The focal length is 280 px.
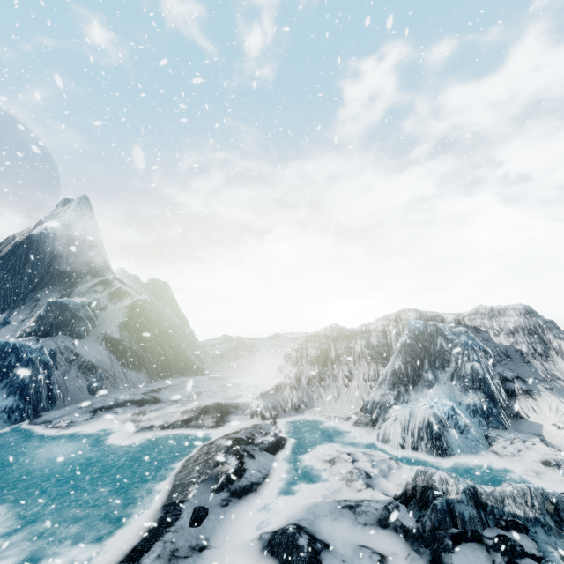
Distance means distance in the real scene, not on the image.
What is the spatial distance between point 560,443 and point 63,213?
71.3 m

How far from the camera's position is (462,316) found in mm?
20938

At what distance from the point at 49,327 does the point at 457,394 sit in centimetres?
3726

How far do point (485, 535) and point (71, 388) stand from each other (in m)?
30.4

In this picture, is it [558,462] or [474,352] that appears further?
[474,352]

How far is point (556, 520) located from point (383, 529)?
376cm

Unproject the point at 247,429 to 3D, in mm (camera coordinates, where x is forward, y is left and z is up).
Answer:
(14836, 1831, -7766)

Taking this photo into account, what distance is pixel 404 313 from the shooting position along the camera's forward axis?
23172 millimetres

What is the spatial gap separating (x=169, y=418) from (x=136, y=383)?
13725mm

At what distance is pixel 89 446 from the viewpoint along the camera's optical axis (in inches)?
599

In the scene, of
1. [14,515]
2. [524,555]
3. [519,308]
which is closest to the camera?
[524,555]

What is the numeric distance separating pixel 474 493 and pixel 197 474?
852 centimetres

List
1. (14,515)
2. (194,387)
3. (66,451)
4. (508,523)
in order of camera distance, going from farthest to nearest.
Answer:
(194,387) > (66,451) > (14,515) > (508,523)

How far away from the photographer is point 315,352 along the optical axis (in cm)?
2098

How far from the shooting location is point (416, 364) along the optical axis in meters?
16.9

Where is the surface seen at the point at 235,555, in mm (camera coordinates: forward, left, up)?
(6965, 1143, -6758)

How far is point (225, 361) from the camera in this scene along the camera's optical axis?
46.0 m

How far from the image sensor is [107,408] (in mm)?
20953

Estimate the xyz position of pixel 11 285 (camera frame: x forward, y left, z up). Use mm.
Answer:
(39750, 38197, -435)

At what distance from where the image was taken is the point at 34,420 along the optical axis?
65.6 ft

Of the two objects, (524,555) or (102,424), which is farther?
(102,424)

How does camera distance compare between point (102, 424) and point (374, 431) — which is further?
point (102, 424)

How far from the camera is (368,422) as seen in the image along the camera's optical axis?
14422 mm
